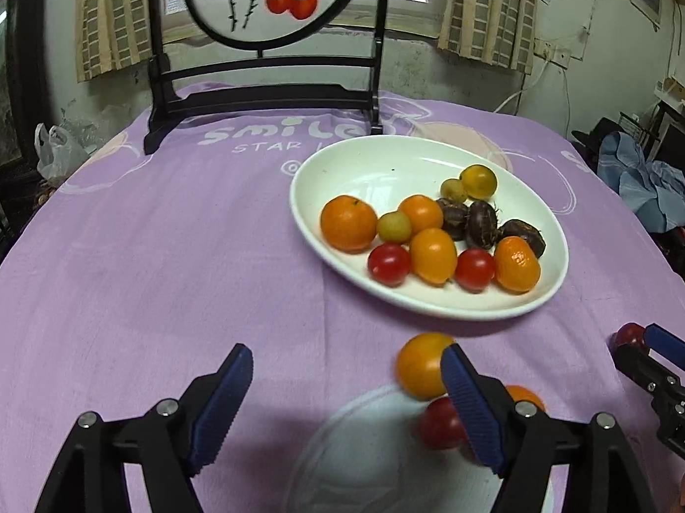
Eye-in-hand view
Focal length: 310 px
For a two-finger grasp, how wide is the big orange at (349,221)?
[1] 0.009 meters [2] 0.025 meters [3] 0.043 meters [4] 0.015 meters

[3] 0.043 meters

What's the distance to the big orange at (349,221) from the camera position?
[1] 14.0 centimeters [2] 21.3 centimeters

[2] 21.3 centimeters

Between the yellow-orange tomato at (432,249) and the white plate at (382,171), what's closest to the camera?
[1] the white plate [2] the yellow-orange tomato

[2] the yellow-orange tomato

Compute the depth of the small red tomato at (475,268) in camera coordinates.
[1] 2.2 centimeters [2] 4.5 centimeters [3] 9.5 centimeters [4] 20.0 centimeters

[4] 20.0 centimeters

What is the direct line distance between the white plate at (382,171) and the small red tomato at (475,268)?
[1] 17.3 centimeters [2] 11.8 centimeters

[1] 17.3 centimeters

